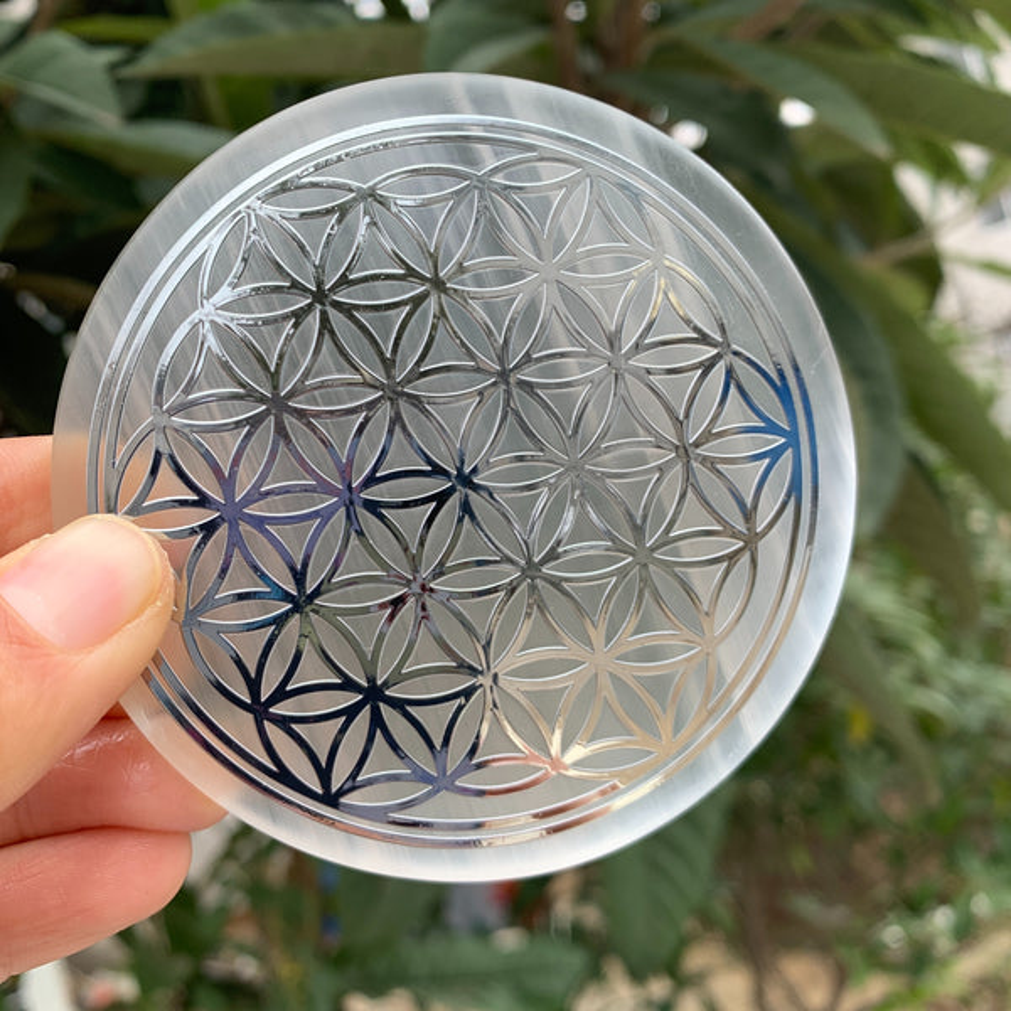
The round stone disc at <465, 472> is roughly 8.5 centimeters across.
